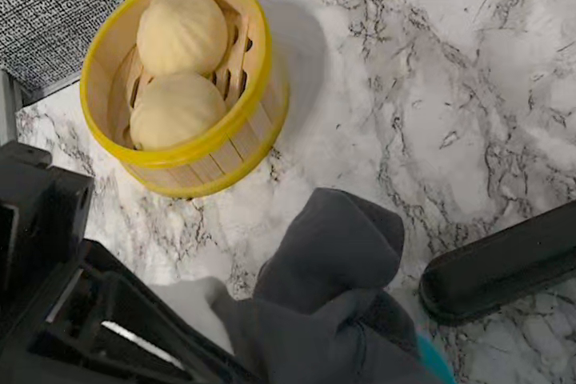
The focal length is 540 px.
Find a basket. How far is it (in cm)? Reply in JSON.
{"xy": [200, 166], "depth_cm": 40.7}
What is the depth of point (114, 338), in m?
0.173
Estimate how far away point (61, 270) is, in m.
0.166
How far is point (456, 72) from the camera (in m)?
0.418
